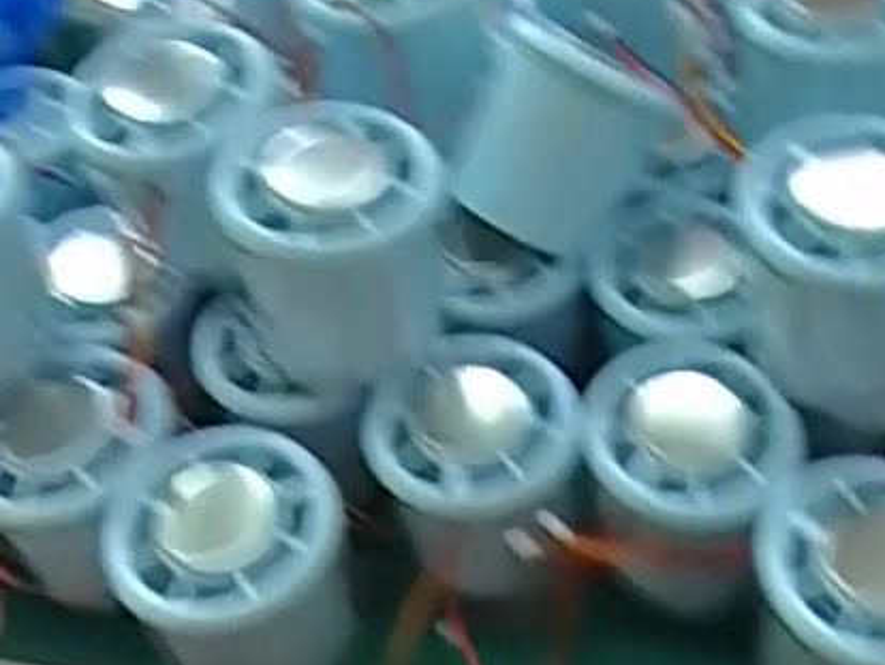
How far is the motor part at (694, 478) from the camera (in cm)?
33.6
